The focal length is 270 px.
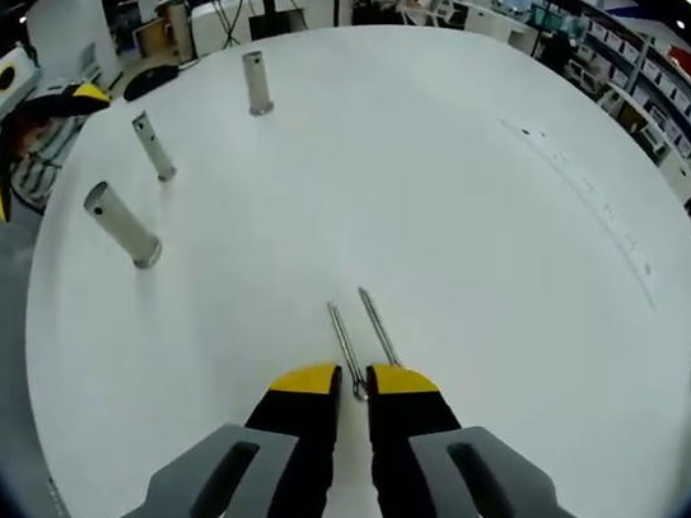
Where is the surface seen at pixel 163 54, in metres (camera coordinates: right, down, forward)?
(-3.057, -3.367, 2.700)

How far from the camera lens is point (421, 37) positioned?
0.433m

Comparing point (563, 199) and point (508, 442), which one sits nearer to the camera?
point (508, 442)

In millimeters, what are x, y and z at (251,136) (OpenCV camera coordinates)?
(-85, -109, 214)

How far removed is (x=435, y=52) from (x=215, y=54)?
16.88 inches

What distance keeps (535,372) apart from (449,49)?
1.914ft

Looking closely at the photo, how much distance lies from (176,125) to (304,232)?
225 mm

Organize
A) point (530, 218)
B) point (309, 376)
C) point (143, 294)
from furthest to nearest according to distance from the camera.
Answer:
point (530, 218), point (143, 294), point (309, 376)

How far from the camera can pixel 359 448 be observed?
0.347ft

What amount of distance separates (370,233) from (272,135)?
132 millimetres

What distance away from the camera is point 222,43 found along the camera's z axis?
1.250 metres

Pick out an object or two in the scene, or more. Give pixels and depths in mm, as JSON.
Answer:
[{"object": "held cotter pin", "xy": [348, 346], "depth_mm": 131}]

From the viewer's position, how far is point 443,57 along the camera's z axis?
0.357m

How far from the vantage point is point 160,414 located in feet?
0.344

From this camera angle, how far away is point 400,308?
0.466ft

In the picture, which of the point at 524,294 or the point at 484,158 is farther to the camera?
the point at 484,158

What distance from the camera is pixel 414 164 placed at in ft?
0.650

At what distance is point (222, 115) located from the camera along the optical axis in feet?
0.777
